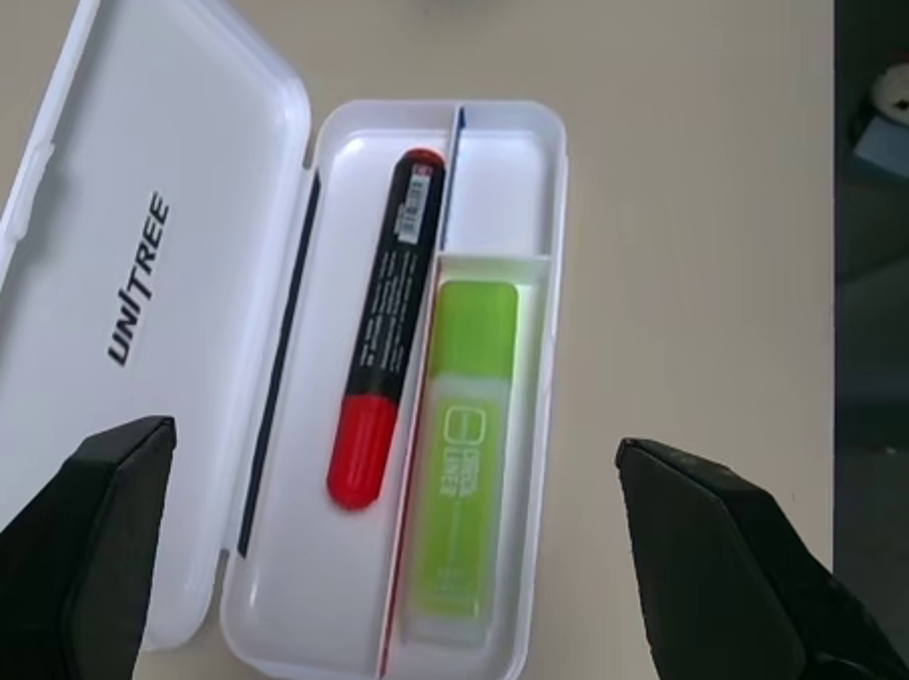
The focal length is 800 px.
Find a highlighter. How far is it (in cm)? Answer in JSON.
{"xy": [466, 456], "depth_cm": 23.3}
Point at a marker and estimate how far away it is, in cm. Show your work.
Position in the image: (384, 323)
Edge pixels: (360, 326), (415, 338)
Size in the image = √((415 − 360)² + (338 − 326)²) = 56 px
Actual size ≈ 1.8 cm
Depth = focal length × actual size ÷ size in the image = 800 × 1.8 ÷ 56 = 25.7 cm
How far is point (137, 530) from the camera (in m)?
0.10
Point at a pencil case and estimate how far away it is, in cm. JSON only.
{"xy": [63, 346], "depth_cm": 20.5}
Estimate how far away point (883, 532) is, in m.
0.87
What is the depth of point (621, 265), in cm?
25.7
